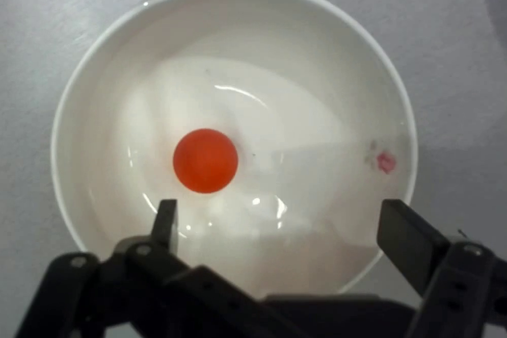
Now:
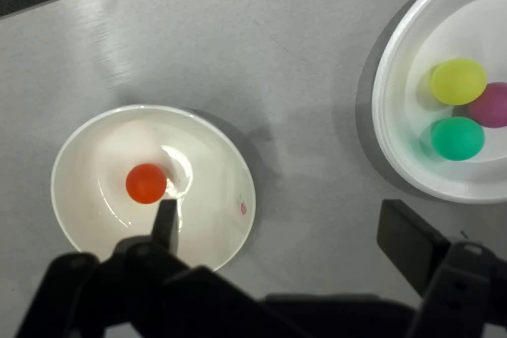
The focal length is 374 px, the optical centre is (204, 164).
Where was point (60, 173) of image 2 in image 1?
[66, 147]
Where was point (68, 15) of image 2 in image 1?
out of view
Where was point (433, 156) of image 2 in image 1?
out of view
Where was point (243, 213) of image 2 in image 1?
[388, 171]
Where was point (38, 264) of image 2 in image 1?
hidden
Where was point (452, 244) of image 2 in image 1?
on the gripper
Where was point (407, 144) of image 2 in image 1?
out of view
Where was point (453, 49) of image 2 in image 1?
out of view
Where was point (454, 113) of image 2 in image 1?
out of view
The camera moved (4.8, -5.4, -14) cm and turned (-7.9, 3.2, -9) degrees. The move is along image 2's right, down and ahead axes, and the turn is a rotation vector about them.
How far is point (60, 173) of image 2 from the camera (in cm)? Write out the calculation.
Same point in image 1: (66, 147)
Lens distortion: small
Corrected for the turn = (66, 147) rotated by (7.9, -3.2, 9) degrees = (47, 70)
Shift in y = 70 − 173 = -103 px
Pixels from centre = 70 − 164 = -94 px
Depth = (focal length × move down − pixels from centre × move ahead) / shift = (374 × (-5.4) − (-94) × (-14)) / (-103) = (-2019.6 − 1316) / (-103) = -3335.6 / (-103) = 32.4 cm
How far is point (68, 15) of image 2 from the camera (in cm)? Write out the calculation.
Same point in image 1: out of view, so can't triangulate
Estimated depth ≈ 33.7 cm
